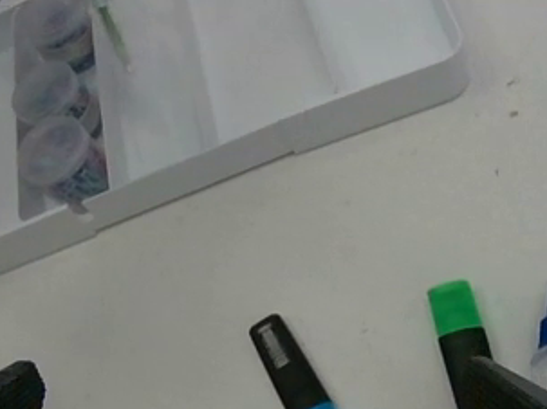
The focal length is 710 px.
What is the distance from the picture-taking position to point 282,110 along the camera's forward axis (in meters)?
0.56

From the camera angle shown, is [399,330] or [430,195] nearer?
[399,330]

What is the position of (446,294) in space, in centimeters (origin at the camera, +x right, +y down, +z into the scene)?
(10.3, 5.4, 42.3)

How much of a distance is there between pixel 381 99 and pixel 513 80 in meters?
0.09

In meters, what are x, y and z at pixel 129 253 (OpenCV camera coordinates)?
(-0.111, 0.038, 0.541)

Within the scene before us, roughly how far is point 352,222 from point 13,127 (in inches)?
13.78

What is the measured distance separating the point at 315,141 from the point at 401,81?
2.97 inches

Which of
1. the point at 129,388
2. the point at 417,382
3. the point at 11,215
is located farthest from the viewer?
the point at 11,215

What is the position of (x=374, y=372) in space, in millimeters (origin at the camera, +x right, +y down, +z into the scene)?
(62, 103, 428)

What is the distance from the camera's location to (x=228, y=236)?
0.52m

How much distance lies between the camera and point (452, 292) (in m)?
0.42

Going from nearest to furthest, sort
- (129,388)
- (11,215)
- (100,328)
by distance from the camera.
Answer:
(129,388) < (100,328) < (11,215)

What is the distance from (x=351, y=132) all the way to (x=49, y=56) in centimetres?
29.4

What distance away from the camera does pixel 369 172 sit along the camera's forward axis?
1.663 feet

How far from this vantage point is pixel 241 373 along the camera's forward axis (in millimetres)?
457

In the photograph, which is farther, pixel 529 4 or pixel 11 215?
pixel 11 215

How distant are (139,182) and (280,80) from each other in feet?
0.46

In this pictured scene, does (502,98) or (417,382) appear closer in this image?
(417,382)

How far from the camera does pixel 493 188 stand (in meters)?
0.47

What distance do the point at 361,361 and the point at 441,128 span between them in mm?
177

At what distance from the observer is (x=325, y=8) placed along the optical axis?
0.60 m

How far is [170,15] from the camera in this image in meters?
0.66

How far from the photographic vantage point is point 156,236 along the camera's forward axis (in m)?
0.54
